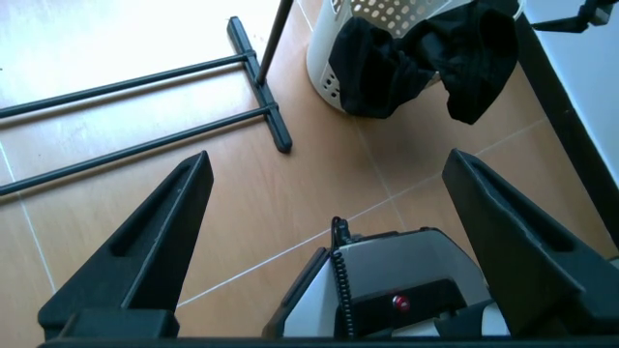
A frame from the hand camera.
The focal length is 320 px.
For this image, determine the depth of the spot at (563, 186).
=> 44.2 inches from the camera.
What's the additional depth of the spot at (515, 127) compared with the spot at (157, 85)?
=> That's about 13.0 inches.
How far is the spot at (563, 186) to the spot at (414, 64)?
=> ~35.6 inches
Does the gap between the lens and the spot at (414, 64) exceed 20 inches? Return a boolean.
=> true
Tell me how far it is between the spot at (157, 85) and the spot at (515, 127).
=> Just about 46.5 inches.
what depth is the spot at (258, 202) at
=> I'd estimate 31.8 inches.
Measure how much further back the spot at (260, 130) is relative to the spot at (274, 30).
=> About 8.4 inches further away.
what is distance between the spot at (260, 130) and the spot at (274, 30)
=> Estimated: 11.1 inches.
